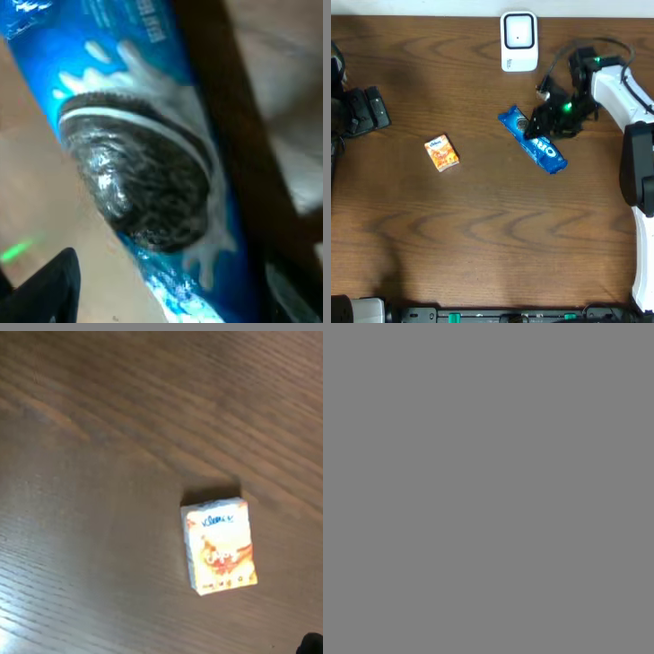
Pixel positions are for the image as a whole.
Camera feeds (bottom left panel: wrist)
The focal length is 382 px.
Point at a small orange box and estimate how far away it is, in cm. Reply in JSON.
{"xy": [219, 545], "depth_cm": 31.4}
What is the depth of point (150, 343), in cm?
31.9
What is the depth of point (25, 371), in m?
0.308
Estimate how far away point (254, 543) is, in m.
0.350
